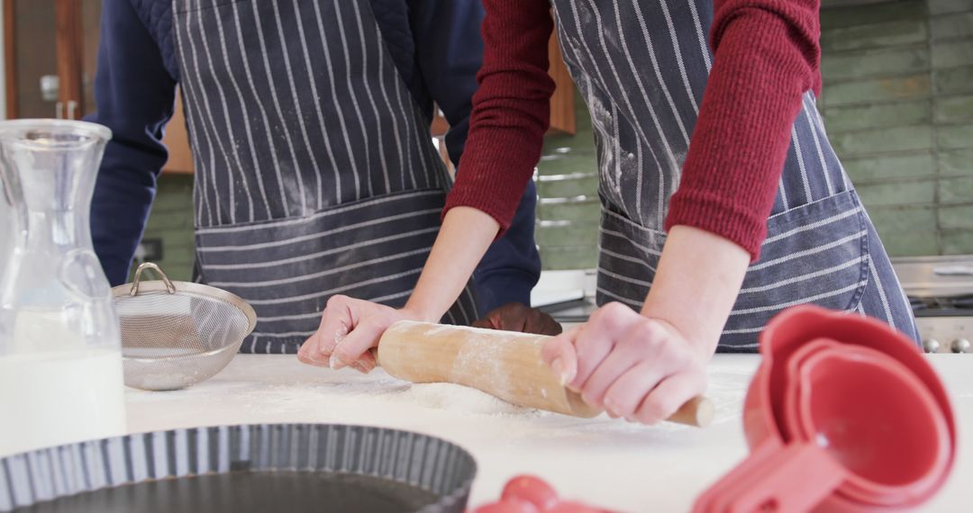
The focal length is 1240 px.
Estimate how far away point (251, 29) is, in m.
1.504
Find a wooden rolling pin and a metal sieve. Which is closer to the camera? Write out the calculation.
Wooden rolling pin: pixel (495, 367), depth: about 96.9 cm
Metal sieve: pixel (177, 330), depth: about 121.2 cm
Comparison: 96.9 < 121.2
Closer to the camera: wooden rolling pin
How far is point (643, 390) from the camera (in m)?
0.842
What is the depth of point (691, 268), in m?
0.914
